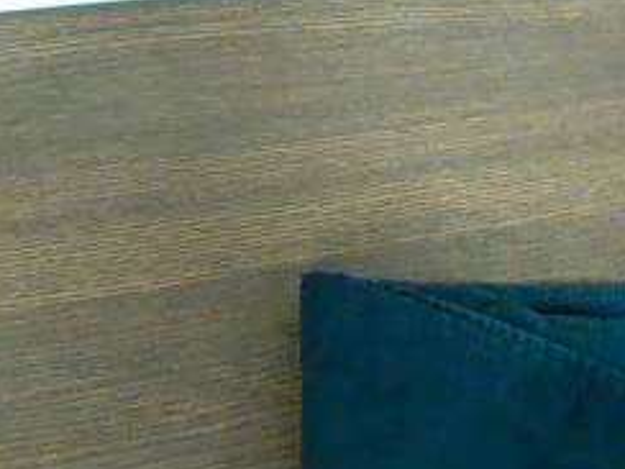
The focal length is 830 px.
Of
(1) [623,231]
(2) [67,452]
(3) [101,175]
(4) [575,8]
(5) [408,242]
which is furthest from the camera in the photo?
(4) [575,8]

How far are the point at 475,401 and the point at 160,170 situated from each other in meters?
0.175

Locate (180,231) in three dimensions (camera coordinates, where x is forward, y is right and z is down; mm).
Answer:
(373, -60, -1)

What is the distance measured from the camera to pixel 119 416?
1.101ft

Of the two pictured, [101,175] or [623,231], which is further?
[623,231]

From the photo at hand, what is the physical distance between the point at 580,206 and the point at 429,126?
0.087m

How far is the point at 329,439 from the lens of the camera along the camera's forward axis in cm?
35.3

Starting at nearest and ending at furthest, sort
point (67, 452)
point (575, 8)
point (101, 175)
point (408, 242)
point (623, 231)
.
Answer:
point (67, 452) → point (101, 175) → point (408, 242) → point (623, 231) → point (575, 8)

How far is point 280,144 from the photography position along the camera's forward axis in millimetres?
404

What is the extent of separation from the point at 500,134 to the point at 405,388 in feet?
0.494

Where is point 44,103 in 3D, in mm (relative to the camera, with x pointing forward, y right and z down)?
(378, -124, -60)

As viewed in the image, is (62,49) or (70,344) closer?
(70,344)

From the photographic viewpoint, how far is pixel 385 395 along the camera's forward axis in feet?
1.193

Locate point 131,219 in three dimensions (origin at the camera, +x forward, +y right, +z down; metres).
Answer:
(0.369, -0.081, -0.007)

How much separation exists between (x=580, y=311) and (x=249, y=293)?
0.530ft

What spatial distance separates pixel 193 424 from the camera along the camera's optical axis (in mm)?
343

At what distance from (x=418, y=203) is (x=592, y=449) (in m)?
0.137

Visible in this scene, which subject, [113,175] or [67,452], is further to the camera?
[113,175]

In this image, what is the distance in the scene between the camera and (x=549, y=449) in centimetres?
37.2

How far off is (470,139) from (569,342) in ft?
0.370

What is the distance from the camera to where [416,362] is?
370 mm

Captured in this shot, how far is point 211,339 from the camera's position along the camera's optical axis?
359 mm

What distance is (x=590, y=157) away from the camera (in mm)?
453
